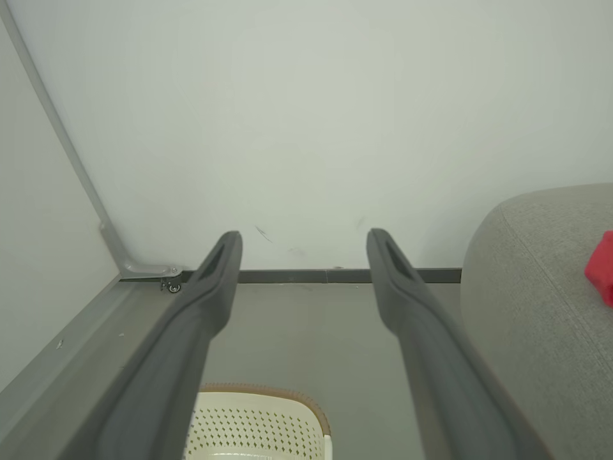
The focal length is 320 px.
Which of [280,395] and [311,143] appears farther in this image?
[311,143]

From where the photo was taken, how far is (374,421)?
0.575 metres

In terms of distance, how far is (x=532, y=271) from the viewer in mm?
377

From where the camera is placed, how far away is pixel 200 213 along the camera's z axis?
891mm

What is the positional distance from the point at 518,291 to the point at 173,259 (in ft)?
3.050

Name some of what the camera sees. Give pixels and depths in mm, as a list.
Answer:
- seat [549,306]: 334 mm

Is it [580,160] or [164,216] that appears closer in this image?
[580,160]

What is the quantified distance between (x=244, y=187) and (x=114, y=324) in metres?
0.584

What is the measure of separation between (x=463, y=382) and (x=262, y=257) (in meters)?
0.885

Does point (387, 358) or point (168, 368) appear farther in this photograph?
point (387, 358)

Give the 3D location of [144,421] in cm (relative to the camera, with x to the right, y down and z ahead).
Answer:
(-3.0, 3.5, 5.3)

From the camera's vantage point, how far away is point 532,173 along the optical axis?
26.65 inches

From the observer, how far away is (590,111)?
59.9 cm

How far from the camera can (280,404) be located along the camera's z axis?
0.490 m

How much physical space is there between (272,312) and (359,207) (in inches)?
14.49

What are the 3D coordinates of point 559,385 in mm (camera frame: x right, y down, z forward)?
(236, 144, 287)

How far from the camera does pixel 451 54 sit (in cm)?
59.9

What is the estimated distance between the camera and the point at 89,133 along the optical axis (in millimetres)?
827
